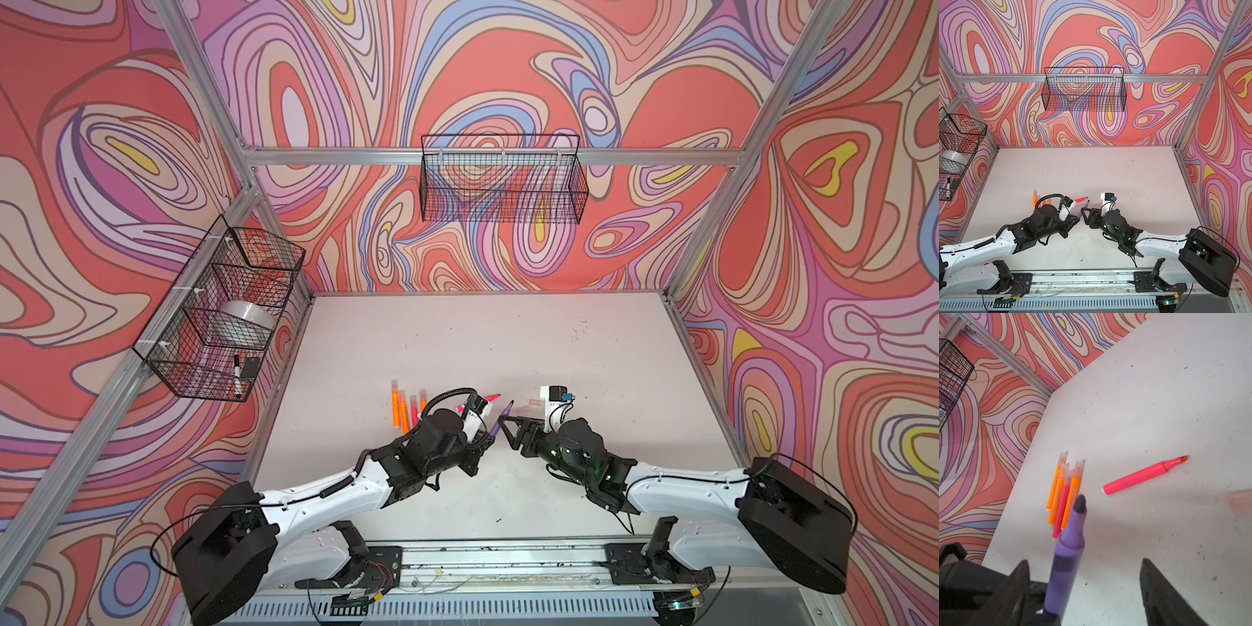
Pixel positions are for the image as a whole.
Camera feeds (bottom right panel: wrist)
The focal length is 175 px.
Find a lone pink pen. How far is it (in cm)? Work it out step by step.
Position in the image: (1141, 475)
Edges: (1104, 491), (1187, 457)
Size in the image = sqrt((1187 - 1104)^2 + (491 - 457)^2) = 90 px
Real size: about 11.8 cm
Depth = focal length * real size / size in the image = 175 * 11.8 / 90 = 22.9 cm
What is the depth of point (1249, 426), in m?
0.175
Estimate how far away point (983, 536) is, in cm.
61.2
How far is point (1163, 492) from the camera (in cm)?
21.3
